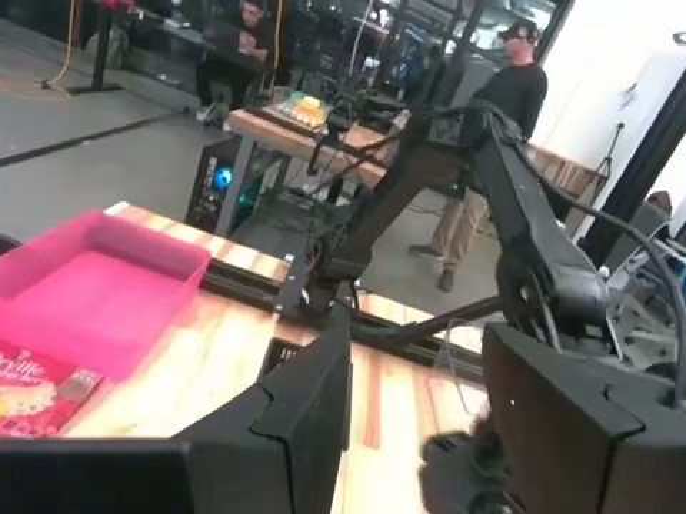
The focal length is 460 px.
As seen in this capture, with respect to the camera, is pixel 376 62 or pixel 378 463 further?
pixel 376 62

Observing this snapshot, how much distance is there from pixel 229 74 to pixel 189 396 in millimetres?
4503

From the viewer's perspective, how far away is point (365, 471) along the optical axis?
0.535 meters

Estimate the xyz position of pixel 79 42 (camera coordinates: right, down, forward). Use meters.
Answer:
(-2.529, -2.074, 4.656)

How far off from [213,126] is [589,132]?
145.14 inches

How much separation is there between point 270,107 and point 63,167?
1525 mm

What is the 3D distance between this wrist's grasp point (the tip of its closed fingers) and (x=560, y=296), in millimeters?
249

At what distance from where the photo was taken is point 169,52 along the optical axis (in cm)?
456.5

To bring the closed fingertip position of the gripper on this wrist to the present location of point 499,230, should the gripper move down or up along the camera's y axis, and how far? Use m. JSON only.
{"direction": "up", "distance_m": 0.043}

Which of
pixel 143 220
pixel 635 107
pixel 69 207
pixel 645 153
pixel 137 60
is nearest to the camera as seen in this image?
pixel 645 153

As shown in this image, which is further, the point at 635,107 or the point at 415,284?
the point at 635,107

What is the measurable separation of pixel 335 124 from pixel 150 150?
2.329m

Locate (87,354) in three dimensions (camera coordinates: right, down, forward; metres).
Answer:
(-0.271, 0.104, 0.512)

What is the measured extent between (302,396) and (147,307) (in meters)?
0.650

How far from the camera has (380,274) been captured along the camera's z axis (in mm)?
3050

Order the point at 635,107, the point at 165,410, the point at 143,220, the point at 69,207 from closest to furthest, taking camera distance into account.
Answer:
1. the point at 165,410
2. the point at 143,220
3. the point at 69,207
4. the point at 635,107

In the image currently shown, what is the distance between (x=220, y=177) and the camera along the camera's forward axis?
261.3 centimetres

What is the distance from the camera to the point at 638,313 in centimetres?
397.7

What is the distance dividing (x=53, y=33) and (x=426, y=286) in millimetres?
4390

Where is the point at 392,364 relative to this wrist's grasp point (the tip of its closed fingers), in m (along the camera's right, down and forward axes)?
(0.062, 0.155, 0.639)

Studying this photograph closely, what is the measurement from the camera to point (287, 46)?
4157 millimetres

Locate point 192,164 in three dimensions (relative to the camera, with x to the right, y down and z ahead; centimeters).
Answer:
(-117.3, -72.3, 373.7)

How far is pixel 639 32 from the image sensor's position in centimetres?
371.1

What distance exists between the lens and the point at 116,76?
4.835 meters

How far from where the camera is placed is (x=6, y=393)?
462 mm

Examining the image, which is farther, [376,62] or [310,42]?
[310,42]

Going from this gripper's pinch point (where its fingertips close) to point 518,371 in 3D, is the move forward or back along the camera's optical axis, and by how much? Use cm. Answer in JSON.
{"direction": "back", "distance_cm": 2.5}
